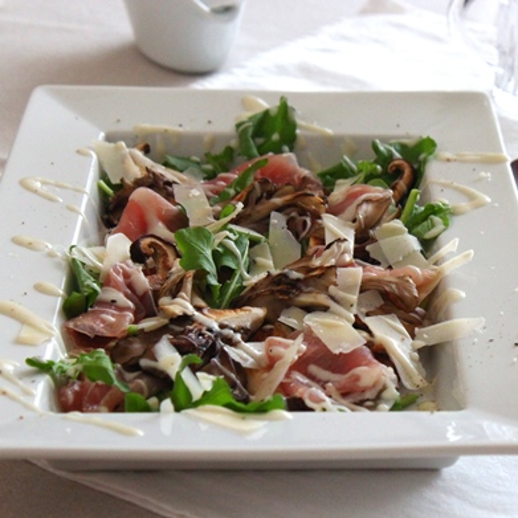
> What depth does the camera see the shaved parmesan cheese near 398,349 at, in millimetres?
711 mm
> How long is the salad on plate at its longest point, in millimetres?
196 mm
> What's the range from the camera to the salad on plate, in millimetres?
743 mm
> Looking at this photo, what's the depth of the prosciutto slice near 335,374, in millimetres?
696 mm
